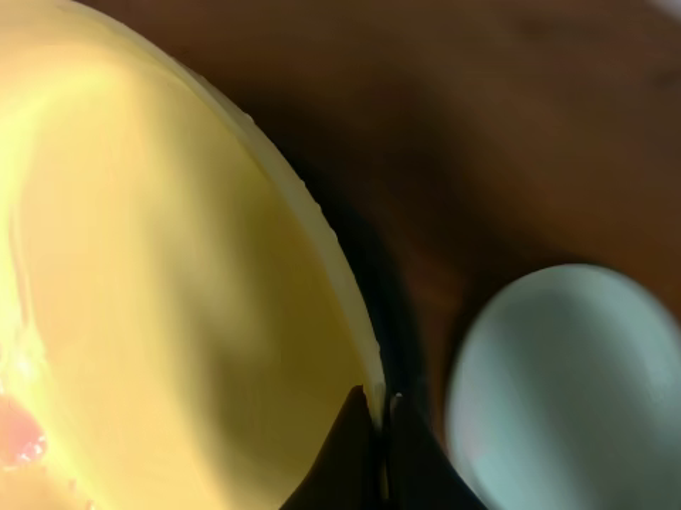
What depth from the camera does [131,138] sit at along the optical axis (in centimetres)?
13.9

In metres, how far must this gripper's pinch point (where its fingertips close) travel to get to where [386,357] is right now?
0.184

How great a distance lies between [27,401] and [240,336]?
0.323 ft

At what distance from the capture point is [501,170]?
31.9 centimetres

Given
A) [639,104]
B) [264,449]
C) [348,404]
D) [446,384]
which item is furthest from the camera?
[639,104]

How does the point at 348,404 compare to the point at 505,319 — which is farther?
the point at 505,319

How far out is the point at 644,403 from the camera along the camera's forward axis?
11.87 inches

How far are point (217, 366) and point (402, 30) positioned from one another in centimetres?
28.0

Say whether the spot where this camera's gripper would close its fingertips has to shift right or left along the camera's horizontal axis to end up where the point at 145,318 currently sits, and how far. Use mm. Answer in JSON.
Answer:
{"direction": "left", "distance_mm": 66}

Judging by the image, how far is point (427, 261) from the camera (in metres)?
0.295

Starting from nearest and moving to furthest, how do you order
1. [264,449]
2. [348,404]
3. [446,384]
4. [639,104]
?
[348,404]
[264,449]
[446,384]
[639,104]

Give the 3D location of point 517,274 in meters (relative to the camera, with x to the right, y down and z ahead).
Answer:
(0.121, 0.013, 0.306)

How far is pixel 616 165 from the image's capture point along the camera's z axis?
342 mm

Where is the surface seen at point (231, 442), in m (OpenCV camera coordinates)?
(-0.031, 0.055, 0.136)

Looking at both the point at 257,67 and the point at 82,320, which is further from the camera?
the point at 257,67

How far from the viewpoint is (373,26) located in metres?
0.319

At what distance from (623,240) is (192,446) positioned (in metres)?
0.326

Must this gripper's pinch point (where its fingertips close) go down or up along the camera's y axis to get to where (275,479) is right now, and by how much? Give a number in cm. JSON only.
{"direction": "down", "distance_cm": 2.8}

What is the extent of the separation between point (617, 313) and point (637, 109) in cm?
17.4

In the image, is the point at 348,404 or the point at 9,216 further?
the point at 9,216

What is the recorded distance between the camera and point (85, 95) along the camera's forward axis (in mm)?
139

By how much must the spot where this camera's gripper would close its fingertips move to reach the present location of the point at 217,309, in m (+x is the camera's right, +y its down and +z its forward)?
(-0.040, -0.019, 0.040)

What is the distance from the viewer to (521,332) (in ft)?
0.959

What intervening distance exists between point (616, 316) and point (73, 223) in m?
0.321

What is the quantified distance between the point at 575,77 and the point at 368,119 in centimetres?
17.9

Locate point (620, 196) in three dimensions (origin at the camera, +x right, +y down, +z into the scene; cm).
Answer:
(21.4, -4.5, 33.8)

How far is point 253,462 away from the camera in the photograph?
13.3cm
